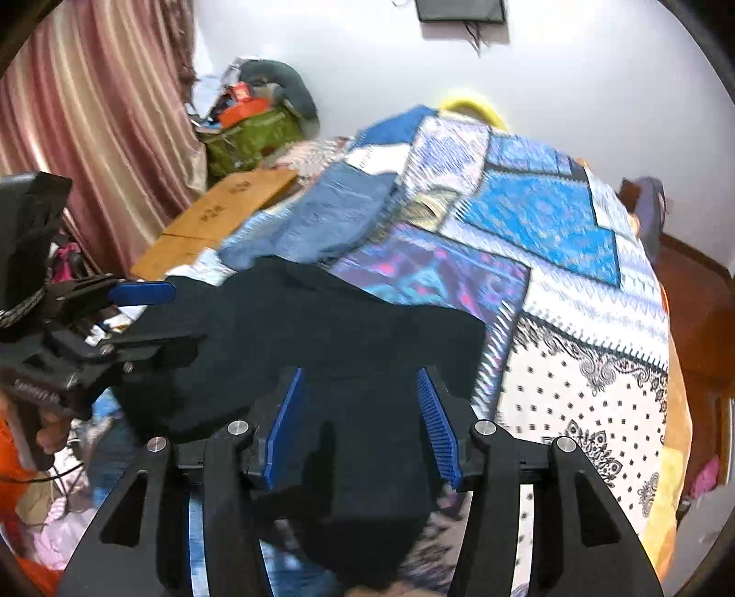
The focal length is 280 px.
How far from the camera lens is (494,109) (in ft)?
3.383

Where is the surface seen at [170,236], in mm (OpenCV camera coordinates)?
(-565, -204, 692)

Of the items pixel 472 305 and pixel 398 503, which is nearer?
pixel 398 503

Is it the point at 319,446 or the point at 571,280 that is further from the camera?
the point at 571,280

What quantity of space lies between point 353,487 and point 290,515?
0.144 ft

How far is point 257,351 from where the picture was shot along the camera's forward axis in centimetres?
22.1

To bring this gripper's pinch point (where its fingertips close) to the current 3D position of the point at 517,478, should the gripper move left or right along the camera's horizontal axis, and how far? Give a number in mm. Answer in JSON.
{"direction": "right", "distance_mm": 37}

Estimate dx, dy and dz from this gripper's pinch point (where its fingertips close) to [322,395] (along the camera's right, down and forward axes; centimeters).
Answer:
(-2.7, 2.6, 5.9)

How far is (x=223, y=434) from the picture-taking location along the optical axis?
70mm

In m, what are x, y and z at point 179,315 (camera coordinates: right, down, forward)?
(-0.245, 0.014, 0.331)

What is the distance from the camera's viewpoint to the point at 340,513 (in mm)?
132

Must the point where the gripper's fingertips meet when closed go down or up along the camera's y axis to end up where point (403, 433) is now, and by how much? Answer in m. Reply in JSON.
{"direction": "down", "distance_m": 0.044}

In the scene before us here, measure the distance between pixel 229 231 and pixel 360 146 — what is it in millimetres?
397

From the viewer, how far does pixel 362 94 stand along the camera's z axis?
125.0 cm

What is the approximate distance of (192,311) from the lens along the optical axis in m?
0.323

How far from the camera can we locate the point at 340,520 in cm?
12.9

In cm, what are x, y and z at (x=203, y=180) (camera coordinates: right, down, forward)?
(-96.0, -76.7, 142.9)

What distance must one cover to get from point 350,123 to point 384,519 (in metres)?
1.765

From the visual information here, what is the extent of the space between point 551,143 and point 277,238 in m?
1.399

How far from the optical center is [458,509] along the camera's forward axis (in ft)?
0.459

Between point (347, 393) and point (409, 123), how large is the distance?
0.686m

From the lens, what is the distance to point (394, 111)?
1267mm

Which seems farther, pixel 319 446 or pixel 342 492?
pixel 319 446

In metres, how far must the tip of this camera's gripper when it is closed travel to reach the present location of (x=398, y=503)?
0.080

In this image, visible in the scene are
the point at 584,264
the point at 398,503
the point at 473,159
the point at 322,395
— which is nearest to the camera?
the point at 398,503

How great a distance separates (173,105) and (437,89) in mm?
1524

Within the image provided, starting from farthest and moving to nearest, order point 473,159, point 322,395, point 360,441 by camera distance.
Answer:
point 473,159
point 322,395
point 360,441
